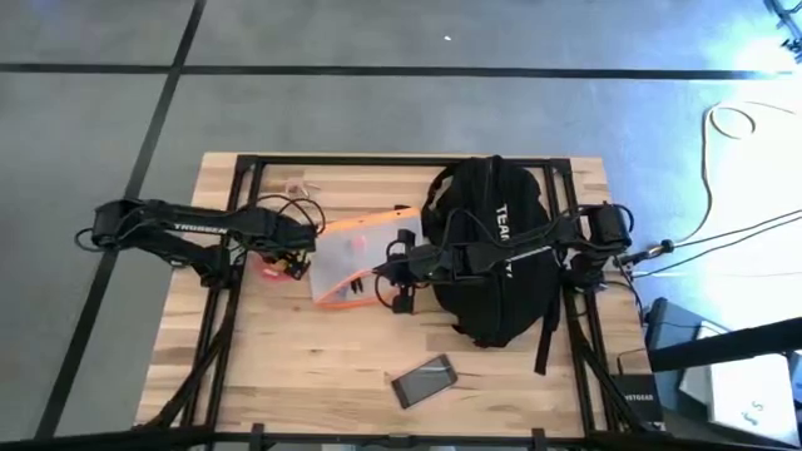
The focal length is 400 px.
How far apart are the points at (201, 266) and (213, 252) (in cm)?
4.1
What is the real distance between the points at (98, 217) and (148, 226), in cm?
9.2
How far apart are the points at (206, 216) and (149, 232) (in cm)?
9.6
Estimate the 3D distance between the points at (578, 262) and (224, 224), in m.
0.763
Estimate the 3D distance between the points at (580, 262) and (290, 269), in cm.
67.1
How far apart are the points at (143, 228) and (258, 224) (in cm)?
19.1
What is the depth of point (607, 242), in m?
0.683
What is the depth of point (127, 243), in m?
0.697
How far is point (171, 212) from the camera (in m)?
0.704
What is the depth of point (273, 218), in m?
0.807
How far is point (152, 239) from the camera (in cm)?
76.4
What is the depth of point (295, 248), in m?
0.861
